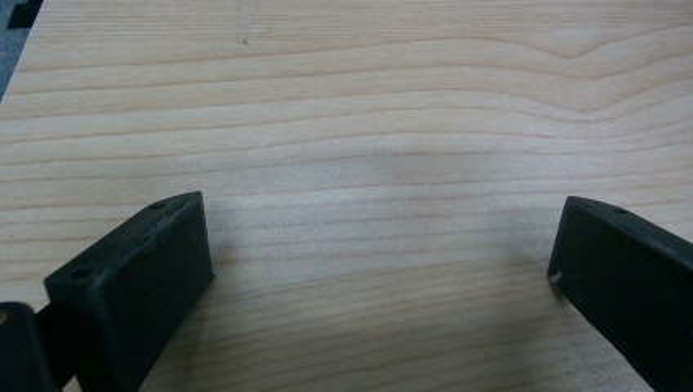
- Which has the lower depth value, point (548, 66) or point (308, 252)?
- Point (308, 252)
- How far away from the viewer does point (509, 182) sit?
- 12.9 cm
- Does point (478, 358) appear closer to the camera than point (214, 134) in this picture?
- Yes
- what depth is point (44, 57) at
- 14.2 cm
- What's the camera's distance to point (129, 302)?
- 6.2 cm
